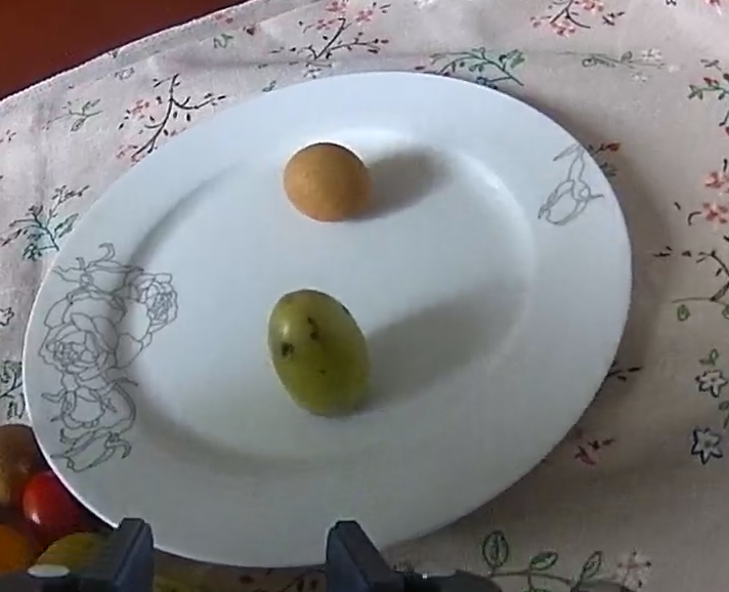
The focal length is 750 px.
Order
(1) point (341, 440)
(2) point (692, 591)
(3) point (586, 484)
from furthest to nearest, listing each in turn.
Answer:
1. (1) point (341, 440)
2. (3) point (586, 484)
3. (2) point (692, 591)

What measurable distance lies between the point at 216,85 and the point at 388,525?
0.762 ft

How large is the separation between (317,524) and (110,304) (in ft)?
0.406

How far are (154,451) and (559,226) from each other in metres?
0.145

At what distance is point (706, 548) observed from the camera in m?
0.175

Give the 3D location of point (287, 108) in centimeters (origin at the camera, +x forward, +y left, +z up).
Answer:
(31.3, 3.1, 7.9)

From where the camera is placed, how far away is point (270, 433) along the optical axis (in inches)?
8.69

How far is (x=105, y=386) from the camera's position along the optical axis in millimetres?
240

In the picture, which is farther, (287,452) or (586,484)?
(287,452)

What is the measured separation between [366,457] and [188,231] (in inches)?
4.95

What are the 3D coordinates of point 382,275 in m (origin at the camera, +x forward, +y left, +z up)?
(0.254, -0.006, 0.007)

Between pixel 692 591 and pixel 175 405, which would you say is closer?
pixel 692 591

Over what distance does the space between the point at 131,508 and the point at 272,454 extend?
0.143ft

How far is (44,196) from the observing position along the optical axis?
337 mm

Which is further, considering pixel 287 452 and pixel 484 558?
pixel 287 452

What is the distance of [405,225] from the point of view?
0.265 meters

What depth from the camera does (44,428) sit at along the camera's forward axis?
22.6 centimetres

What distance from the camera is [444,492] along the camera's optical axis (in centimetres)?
18.9

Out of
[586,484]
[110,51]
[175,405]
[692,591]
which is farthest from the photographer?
[110,51]

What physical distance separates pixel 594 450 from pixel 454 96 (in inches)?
6.01

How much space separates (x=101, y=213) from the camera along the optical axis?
0.293 metres

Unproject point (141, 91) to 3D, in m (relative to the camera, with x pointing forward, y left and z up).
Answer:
(0.352, 0.106, 0.101)

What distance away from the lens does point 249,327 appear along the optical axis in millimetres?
251
